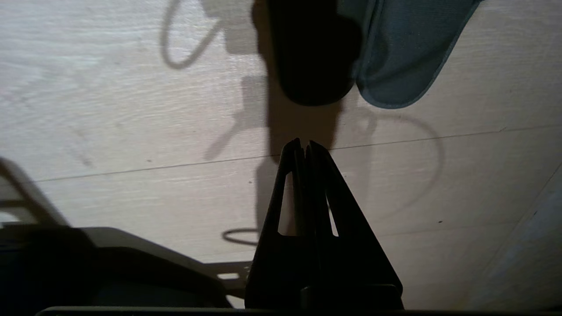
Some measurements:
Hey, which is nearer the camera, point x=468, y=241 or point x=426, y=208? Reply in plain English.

It looks like point x=426, y=208 is nearer.

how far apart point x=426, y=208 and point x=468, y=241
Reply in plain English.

Estimated: 14.9cm.

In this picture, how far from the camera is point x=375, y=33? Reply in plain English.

I'd say 25.3cm.

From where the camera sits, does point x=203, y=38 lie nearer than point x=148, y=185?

Yep.

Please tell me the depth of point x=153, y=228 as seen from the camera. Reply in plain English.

Estimated at 41.8cm.

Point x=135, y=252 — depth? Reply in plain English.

I'd estimate 45.2cm.

